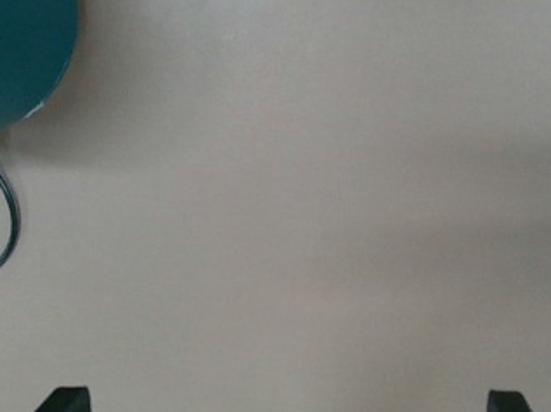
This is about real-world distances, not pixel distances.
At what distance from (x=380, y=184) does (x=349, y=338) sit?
164 millimetres

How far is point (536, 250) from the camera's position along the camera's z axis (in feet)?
2.123

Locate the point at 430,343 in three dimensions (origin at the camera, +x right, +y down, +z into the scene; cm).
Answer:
(15.9, 14.1, 68.1)

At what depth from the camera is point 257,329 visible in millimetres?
696

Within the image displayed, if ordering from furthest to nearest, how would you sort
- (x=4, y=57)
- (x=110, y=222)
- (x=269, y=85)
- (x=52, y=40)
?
(x=110, y=222) > (x=269, y=85) > (x=52, y=40) > (x=4, y=57)

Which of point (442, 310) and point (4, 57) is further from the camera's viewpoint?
point (442, 310)

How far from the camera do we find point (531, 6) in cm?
59.4

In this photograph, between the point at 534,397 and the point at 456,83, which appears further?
the point at 534,397

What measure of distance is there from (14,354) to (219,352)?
215 millimetres

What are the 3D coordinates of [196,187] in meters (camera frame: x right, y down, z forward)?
(-0.076, -0.018, 0.666)

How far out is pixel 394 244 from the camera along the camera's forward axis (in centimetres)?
66.0

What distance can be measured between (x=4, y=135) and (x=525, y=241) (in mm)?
521

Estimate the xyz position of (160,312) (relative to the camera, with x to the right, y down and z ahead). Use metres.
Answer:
(-0.116, 0.108, 0.701)

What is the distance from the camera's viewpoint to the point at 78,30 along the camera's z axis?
641 millimetres

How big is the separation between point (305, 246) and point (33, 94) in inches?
11.25

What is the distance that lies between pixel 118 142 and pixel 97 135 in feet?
0.069

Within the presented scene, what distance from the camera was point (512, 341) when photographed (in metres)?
0.672

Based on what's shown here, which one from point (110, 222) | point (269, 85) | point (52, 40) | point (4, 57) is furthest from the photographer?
point (110, 222)

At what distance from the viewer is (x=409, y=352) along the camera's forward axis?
68.5 cm

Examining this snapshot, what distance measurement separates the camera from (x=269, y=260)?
67.7 cm

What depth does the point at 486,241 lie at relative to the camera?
2.133 ft

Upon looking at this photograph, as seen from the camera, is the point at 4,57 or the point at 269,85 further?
the point at 269,85

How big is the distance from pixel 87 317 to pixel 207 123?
0.784ft
